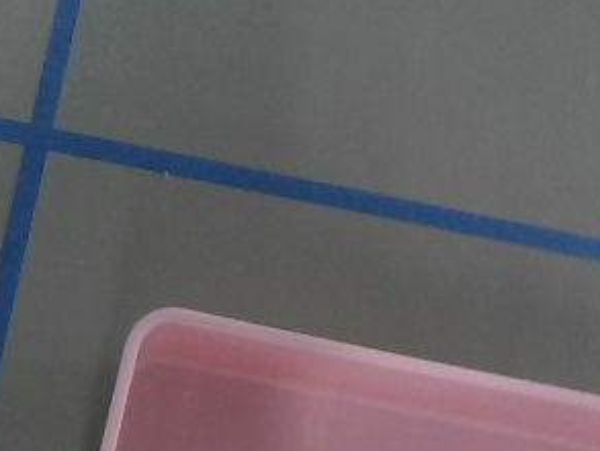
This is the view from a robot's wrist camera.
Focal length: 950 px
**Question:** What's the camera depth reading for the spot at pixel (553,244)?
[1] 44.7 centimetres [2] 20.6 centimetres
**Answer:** [1] 44.7 centimetres

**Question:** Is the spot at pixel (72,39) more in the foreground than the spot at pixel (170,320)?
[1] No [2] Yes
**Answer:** [1] No

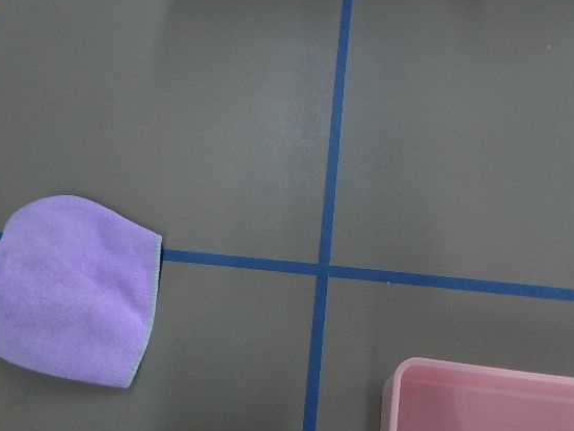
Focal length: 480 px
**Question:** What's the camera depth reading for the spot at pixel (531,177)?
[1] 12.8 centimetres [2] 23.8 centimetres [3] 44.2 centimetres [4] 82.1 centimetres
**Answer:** [3] 44.2 centimetres

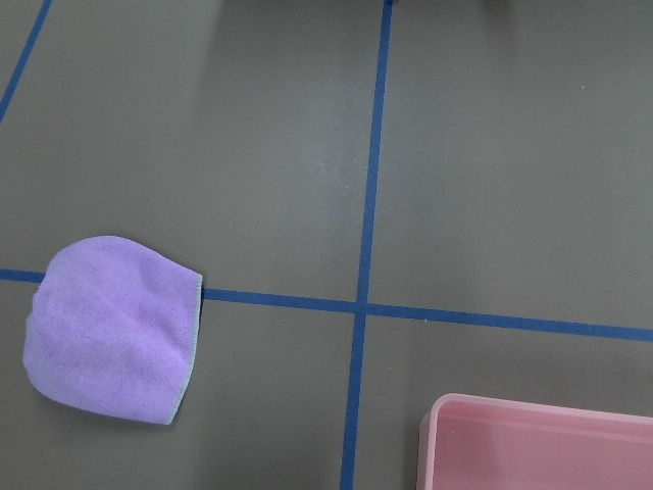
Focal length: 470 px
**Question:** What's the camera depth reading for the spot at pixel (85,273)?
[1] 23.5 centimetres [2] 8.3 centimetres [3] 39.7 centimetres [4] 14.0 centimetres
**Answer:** [3] 39.7 centimetres

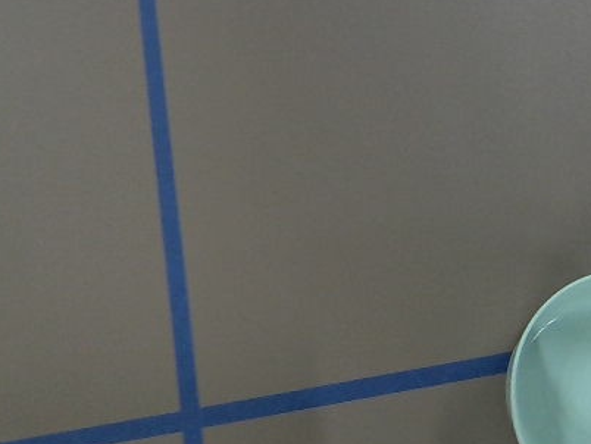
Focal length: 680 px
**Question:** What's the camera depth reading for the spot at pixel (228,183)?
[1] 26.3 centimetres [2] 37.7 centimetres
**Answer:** [2] 37.7 centimetres

